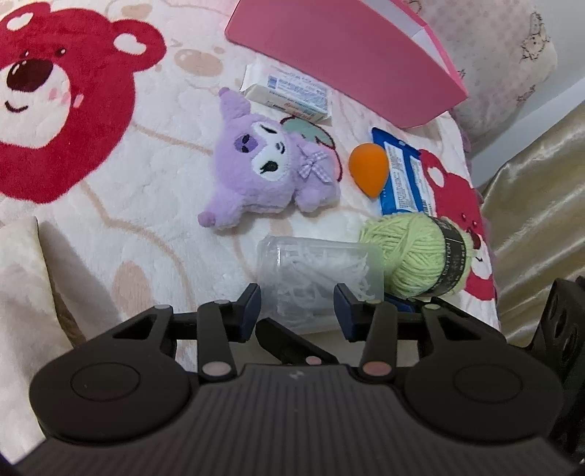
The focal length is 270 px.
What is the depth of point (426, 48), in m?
0.339
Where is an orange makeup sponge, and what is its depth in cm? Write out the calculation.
Location: (368, 166)
Edges: (368, 143), (368, 196)
Size in the image = 196 - 143 = 53 px
Physical size ~ 5.1 cm
Distance from the camera = focal length * physical size / size in the image = 270 * 5.1 / 53 = 26.0 cm
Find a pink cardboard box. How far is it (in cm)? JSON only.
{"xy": [376, 52], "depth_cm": 23.3}
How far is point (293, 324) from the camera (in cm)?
14.7
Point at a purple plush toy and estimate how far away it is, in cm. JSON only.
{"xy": [265, 166], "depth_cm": 17.0}
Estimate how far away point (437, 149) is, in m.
0.383
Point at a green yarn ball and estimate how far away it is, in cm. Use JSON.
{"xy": [411, 240], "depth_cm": 18.7}
